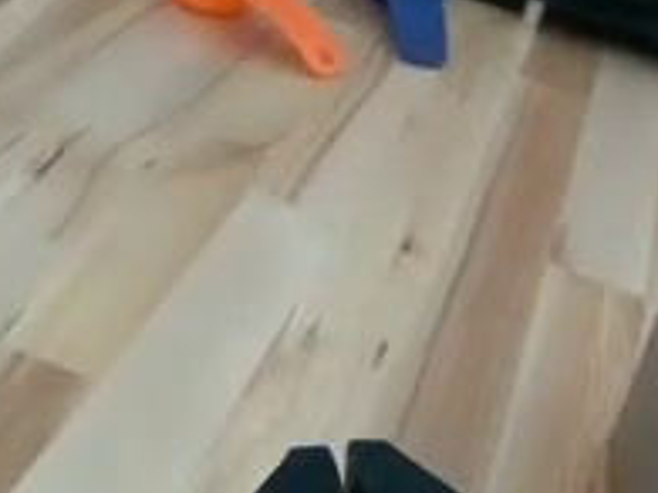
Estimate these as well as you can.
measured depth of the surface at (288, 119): 22 inches.
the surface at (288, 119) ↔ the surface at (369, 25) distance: 6 inches.
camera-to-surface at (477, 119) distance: 24 inches.
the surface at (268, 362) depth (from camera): 15 inches.
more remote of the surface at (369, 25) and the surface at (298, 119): The surface at (369, 25).
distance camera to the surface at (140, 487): 13 inches.
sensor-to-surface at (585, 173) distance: 23 inches.
